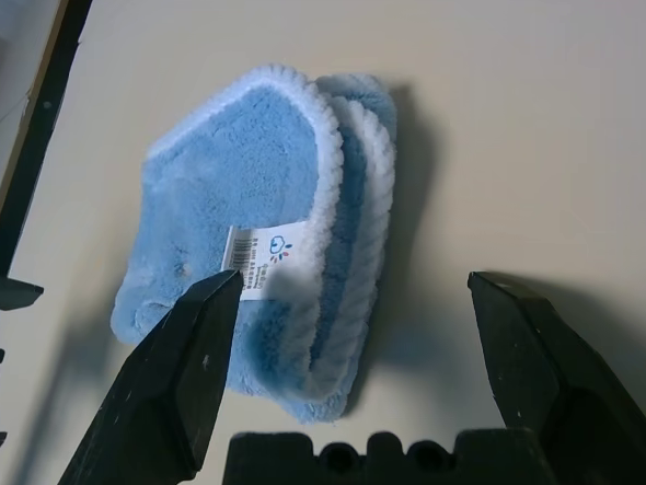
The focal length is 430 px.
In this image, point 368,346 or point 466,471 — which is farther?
point 368,346

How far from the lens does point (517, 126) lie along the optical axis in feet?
0.42

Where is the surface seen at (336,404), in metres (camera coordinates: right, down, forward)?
(0.004, 0.053, 0.140)

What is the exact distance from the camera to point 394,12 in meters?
0.18

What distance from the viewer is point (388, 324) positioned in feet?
0.47

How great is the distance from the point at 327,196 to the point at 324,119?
2.5 centimetres

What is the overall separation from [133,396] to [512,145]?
4.67 inches

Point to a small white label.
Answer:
(265, 253)

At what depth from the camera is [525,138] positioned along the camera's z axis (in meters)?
0.13

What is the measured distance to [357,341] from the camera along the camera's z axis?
13.8 cm

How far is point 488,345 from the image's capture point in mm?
109

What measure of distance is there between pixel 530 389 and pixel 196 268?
0.14 meters

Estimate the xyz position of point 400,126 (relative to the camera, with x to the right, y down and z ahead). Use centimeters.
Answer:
(2.9, -4.3, 16.2)

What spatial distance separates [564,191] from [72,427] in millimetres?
328

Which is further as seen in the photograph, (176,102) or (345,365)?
(176,102)

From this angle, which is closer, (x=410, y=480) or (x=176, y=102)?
(x=410, y=480)

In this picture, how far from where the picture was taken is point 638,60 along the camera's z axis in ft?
0.37

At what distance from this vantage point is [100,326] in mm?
305
